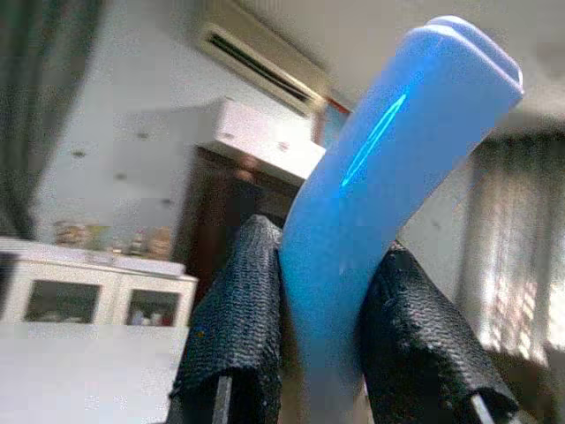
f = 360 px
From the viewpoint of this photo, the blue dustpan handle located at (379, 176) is 7 cm away.
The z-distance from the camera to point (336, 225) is 7 cm.
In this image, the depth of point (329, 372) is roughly 7 cm.
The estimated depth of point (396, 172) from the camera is 7 cm.
